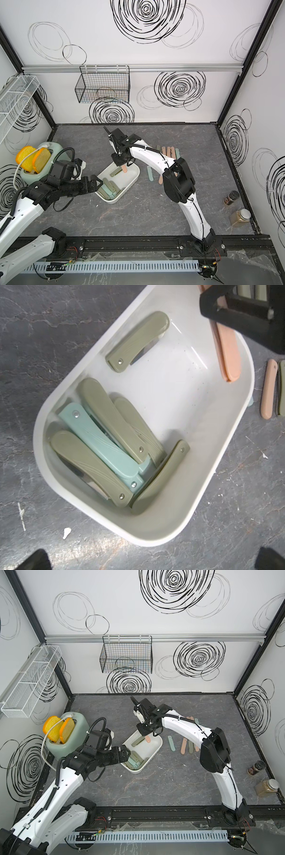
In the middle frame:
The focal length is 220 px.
Seen from the camera, the spot at pixel (x=171, y=544) lies further off than the pink folded fruit knife at (x=227, y=351) by about 8.2 cm.
From the camera's viewpoint, the farther of the spot at pixel (x=107, y=486) and the spot at pixel (x=259, y=427) is the spot at pixel (x=259, y=427).
The camera is separated from the spot at pixel (x=279, y=346) by 13.8 cm.
The distance from the camera to the spot at pixel (x=56, y=317) comes out to 22.9 cm.
The 3D distance between the pink folded fruit knife at (x=227, y=351) and the spot at pixel (x=45, y=488) comes to 20.8 cm.
